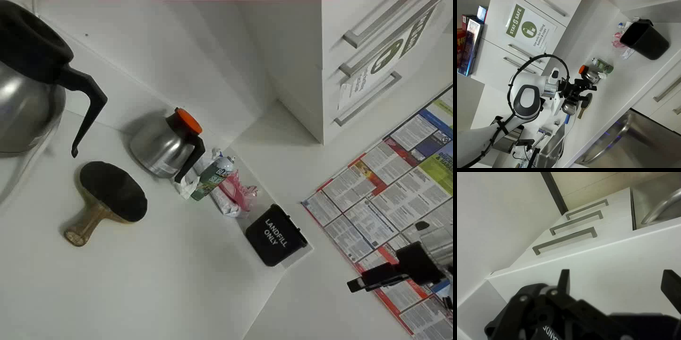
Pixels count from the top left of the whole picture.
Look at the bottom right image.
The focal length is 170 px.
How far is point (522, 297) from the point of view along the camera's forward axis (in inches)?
4.28

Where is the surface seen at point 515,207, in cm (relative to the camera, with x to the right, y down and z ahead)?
(-26.0, -23.8, 85.8)

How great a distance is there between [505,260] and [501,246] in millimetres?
57

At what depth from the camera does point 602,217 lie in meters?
0.670

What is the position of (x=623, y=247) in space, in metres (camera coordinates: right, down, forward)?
(0.131, -0.019, 0.401)

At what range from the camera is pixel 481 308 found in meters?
0.556

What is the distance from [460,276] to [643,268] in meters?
0.522

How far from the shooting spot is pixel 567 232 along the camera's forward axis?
714 millimetres

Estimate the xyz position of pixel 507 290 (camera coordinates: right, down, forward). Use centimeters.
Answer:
(-20.5, 11.8, 59.6)

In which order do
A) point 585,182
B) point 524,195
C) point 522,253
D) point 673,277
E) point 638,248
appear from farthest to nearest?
point 585,182
point 524,195
point 522,253
point 638,248
point 673,277

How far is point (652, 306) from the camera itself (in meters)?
0.475

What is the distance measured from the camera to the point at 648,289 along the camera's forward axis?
1.464 ft

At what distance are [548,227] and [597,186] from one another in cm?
48.5

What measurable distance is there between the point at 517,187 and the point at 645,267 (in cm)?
78.5

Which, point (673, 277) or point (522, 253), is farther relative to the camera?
point (522, 253)

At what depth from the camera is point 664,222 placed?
0.380 metres

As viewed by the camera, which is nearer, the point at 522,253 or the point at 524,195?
the point at 522,253

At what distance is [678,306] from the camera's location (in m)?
0.126

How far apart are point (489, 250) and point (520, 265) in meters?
0.184

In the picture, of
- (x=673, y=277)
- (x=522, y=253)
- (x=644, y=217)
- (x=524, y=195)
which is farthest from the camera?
(x=524, y=195)

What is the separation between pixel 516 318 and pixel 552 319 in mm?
32

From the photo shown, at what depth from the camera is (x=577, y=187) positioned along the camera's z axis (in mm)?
1267

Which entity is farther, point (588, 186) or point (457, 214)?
point (588, 186)
